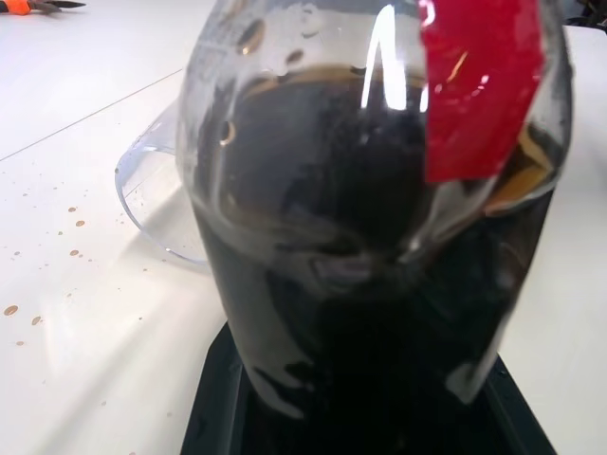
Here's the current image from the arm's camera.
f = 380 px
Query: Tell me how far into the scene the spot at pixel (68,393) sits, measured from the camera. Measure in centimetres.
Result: Maybe 12 centimetres.
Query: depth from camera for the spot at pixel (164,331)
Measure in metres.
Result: Roughly 0.14 metres.
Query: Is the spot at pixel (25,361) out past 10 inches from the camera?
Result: no
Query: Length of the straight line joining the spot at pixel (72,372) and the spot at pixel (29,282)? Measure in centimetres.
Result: About 5 centimetres, straight-line.
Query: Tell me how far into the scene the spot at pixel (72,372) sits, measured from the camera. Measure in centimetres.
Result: Estimated at 13 centimetres.
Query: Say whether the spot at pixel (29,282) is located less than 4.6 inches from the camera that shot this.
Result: no
